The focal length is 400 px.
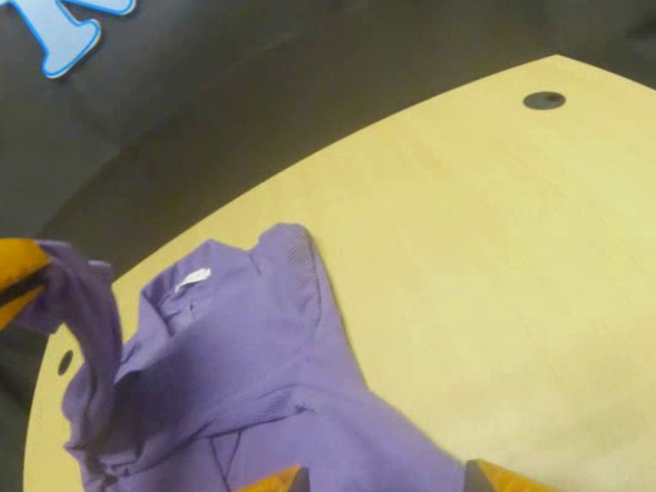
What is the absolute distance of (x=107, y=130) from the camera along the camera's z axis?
0.466 meters

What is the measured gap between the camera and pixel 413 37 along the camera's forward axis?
43.9cm

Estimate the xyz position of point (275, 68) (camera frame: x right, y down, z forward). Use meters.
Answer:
(-0.074, -0.261, 0.452)

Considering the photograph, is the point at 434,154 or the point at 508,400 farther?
the point at 434,154

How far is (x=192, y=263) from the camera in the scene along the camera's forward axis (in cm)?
46.1

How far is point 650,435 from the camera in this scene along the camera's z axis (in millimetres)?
133

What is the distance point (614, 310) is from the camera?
19.8 centimetres

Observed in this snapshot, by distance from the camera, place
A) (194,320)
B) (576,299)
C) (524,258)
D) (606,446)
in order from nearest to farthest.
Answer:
1. (606,446)
2. (576,299)
3. (524,258)
4. (194,320)

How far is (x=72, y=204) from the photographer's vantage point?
534mm

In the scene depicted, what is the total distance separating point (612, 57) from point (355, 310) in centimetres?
62.9

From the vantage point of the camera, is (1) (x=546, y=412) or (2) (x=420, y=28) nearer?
(1) (x=546, y=412)

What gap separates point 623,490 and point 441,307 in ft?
0.623

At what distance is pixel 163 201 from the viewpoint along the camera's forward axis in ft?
1.840

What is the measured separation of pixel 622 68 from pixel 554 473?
2.267 ft

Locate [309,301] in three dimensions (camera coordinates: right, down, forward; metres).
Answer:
(-0.016, 0.051, 0.312)

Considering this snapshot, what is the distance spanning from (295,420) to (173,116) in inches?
17.64

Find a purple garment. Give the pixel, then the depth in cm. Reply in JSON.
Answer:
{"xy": [276, 382], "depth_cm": 27.1}

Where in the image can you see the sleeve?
(89, 323)

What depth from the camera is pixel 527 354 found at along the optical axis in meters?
0.211

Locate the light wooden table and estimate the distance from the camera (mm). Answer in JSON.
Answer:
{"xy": [592, 311], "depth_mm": 206}
